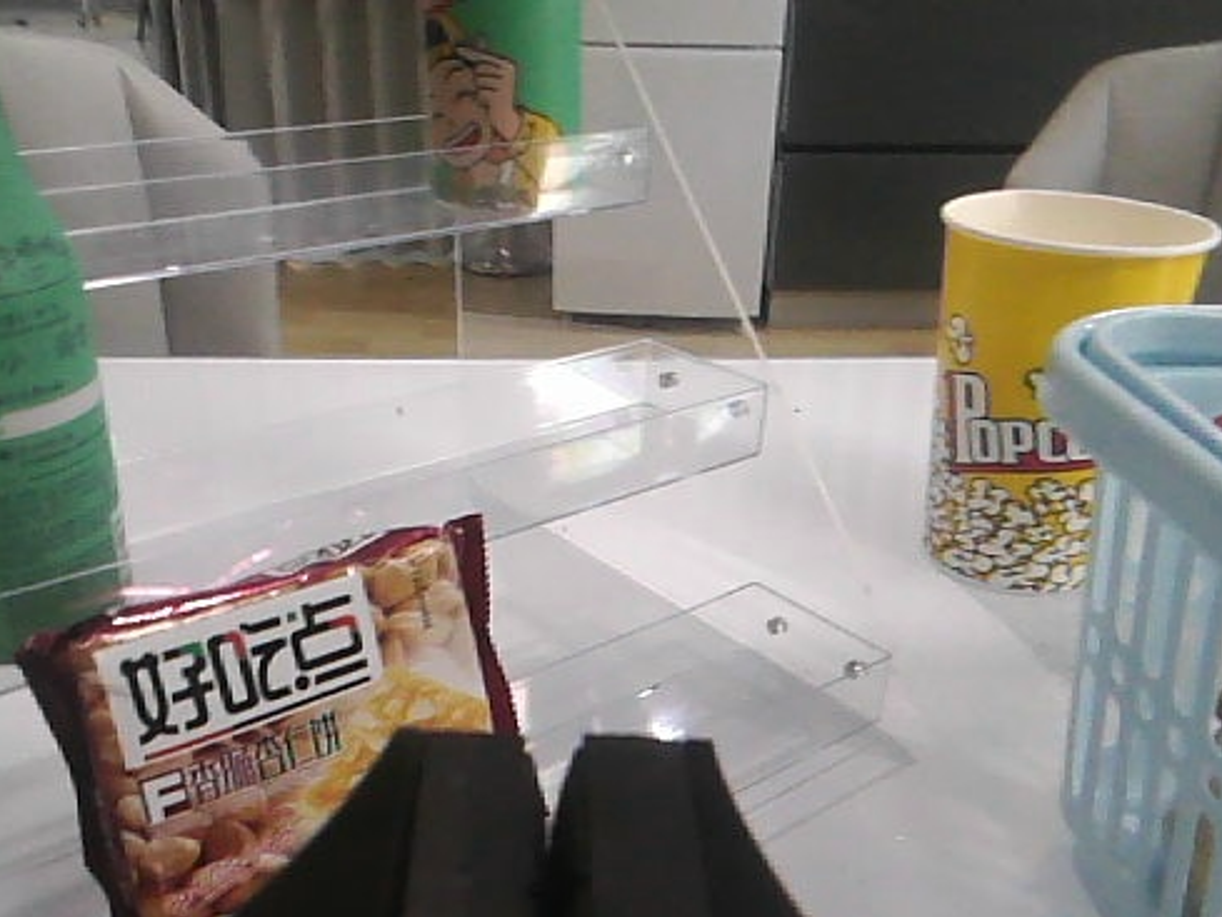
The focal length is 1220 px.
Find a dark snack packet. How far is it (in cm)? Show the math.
Pixel: (216, 718)
Endpoints: (78, 810), (503, 679)
Apparent size = sqrt((503 - 78)^2 + (810 - 679)^2) = 445 px
Real size ≈ 13.6 cm
Distance = focal length * real size / apparent size = 1220 * 13.6 / 445 = 37.3 cm
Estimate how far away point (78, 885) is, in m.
0.424
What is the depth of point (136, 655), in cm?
33.2
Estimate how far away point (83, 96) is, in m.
1.475
